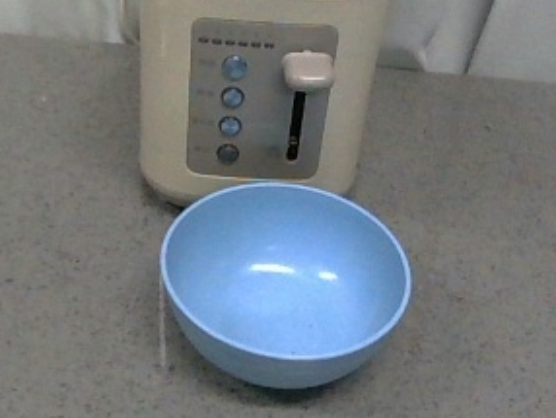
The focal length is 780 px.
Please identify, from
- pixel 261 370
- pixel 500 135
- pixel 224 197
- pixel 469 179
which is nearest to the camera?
pixel 261 370

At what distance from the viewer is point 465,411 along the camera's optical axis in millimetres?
435

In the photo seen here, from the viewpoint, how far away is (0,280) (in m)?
0.469

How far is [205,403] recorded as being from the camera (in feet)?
1.373

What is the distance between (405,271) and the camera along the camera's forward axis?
0.430 metres

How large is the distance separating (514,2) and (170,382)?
0.466 meters

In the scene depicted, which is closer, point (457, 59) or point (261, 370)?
point (261, 370)

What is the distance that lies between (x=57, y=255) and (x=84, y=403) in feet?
0.385

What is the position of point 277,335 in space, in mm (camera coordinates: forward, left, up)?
(456, 1, -72)

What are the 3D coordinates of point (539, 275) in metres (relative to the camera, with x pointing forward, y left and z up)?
(0.530, -0.171, -0.043)

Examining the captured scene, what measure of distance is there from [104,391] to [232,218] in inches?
4.99

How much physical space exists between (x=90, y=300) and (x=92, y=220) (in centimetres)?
7.4

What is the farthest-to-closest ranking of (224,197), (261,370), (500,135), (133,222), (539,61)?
(539,61) → (500,135) → (133,222) → (224,197) → (261,370)

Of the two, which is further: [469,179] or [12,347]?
[469,179]

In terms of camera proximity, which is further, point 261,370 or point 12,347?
point 12,347

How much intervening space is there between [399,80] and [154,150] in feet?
1.005

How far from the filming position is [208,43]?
17.41 inches

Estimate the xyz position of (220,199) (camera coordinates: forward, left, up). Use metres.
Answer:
(0.467, 0.035, 0.006)

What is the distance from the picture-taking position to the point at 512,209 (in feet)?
1.916

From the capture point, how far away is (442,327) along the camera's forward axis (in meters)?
0.483

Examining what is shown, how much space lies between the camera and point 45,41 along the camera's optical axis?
72.9cm

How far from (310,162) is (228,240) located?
0.249ft

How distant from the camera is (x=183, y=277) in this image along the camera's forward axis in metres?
0.441
